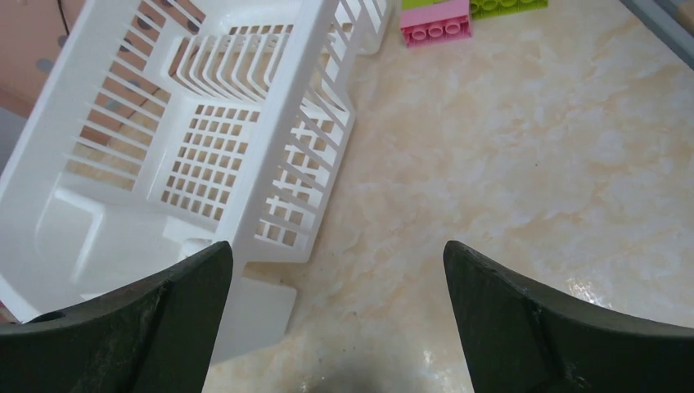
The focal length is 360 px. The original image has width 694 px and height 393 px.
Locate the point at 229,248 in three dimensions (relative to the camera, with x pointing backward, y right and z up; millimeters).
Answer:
(-143, -48, -20)

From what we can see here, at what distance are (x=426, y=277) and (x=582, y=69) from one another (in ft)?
0.70

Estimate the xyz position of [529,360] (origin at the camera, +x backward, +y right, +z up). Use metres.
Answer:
(-0.081, 0.042, -0.037)

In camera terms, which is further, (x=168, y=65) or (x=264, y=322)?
(x=168, y=65)

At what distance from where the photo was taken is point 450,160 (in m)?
0.31

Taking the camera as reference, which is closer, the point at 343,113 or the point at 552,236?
the point at 552,236

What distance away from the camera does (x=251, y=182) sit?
213 mm

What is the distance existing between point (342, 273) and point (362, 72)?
212 millimetres

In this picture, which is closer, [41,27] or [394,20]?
[394,20]

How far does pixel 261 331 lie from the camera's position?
0.28 metres

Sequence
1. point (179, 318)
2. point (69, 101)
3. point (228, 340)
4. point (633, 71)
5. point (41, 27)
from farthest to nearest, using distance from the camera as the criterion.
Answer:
point (41, 27) → point (69, 101) → point (633, 71) → point (228, 340) → point (179, 318)

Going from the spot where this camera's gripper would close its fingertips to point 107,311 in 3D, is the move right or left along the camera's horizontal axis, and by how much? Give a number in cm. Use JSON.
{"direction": "left", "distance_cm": 4.8}

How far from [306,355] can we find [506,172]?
23.7 centimetres

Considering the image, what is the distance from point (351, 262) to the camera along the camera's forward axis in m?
0.33

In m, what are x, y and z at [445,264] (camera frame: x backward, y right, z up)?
(-0.148, 0.041, -0.028)

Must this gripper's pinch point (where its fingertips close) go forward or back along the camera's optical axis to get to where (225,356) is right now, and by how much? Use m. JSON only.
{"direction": "forward", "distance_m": 0.102}

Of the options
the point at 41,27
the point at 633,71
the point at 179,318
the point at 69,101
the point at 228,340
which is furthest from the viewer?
the point at 41,27

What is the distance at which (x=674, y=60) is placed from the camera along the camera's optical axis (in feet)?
0.86

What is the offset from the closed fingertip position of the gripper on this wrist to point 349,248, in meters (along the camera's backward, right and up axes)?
(-0.183, 0.006, -0.026)

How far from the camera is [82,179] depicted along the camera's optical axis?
0.39m

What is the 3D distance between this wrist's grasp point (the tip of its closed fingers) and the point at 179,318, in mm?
67

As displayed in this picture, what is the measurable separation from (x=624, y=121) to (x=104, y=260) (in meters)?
0.47

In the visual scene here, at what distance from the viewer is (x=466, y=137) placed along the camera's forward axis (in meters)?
0.31

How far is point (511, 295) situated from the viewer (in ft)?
0.29

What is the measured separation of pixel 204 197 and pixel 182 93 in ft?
0.50

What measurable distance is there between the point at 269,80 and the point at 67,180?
24.6 cm

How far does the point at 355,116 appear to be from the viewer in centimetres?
35.0
